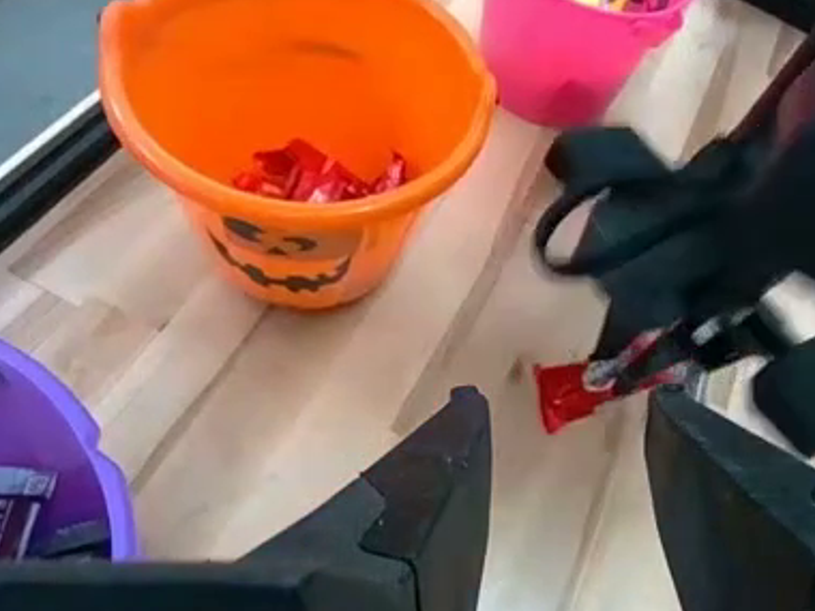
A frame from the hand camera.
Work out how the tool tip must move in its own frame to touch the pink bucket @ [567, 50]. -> 27 millimeters right, 52 millimeters up, 379 millimeters forward
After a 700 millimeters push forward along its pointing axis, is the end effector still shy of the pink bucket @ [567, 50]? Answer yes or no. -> No
